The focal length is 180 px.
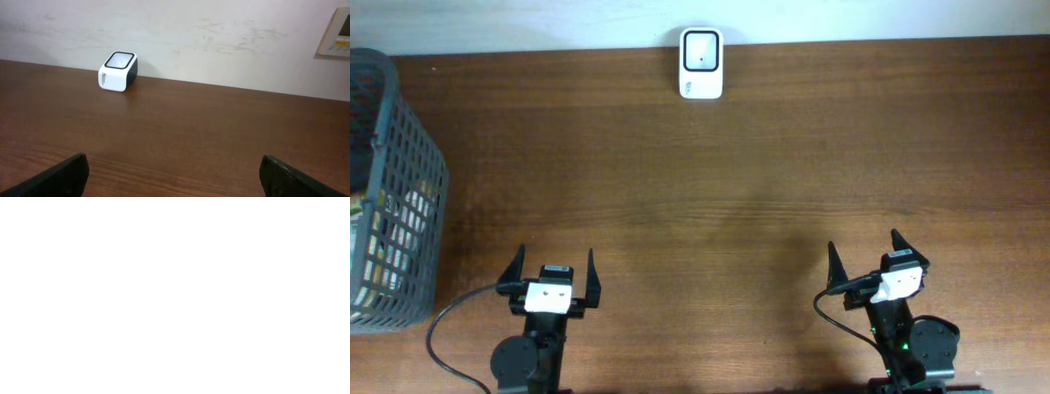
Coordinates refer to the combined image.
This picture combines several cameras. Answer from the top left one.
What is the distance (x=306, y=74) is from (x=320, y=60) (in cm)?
5.2

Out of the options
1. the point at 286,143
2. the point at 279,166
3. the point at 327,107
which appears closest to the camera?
the point at 279,166

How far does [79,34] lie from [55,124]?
37.4cm

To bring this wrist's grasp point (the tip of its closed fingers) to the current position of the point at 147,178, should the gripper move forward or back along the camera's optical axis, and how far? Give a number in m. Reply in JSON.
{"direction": "forward", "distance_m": 0.190}

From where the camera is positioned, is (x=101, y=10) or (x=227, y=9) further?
(x=101, y=10)

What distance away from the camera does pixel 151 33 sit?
57.7cm

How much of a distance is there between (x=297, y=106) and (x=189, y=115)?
0.34m

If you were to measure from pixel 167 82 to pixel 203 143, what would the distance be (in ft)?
0.99

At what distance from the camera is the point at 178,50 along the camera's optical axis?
58.8 cm

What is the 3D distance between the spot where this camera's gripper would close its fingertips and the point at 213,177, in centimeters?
23.0

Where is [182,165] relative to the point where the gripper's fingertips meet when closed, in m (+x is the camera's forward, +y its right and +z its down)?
(0.216, 0.016, 0.084)

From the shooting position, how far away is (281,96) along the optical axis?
58.0cm

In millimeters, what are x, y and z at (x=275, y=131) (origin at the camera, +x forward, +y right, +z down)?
(415, 241, 78)

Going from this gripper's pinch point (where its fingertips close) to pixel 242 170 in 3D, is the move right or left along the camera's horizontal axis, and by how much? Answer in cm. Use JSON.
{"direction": "right", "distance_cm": 12.1}

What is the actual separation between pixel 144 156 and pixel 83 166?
242 mm

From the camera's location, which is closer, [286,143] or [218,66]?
[286,143]

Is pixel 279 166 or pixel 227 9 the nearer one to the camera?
pixel 279 166

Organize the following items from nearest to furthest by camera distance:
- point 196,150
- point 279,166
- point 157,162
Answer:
point 279,166, point 157,162, point 196,150

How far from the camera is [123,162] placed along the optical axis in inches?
12.11

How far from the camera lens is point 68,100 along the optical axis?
47.4cm

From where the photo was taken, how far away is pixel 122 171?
0.961ft

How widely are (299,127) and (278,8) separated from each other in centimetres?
32.3

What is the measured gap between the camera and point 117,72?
51.4cm

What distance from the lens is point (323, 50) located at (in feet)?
1.66

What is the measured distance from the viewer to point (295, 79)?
1.865ft

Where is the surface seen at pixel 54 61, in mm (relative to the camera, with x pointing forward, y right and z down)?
(689, -466, -142)

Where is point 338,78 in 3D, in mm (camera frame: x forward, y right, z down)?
(544, 510, -60)
